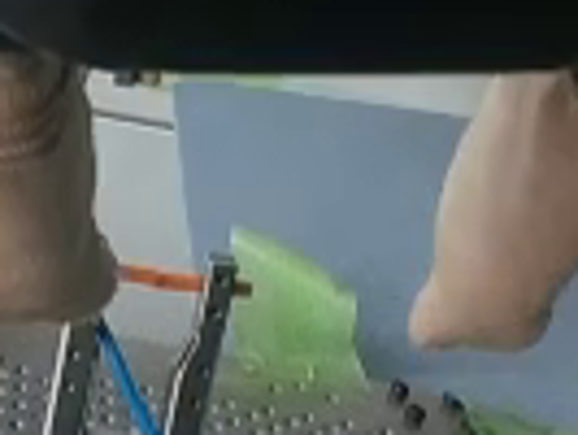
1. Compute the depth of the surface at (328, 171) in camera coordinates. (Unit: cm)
It's roughly 106.6 cm from the lens.
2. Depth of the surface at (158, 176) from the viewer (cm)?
About 104.6 cm from the camera.
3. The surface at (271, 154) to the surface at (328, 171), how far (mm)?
My estimate is 48 mm.
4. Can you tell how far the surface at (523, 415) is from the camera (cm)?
75.5 cm from the camera.
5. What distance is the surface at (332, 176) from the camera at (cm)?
The depth is 106.0 cm.
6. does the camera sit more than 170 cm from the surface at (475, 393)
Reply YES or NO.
NO.
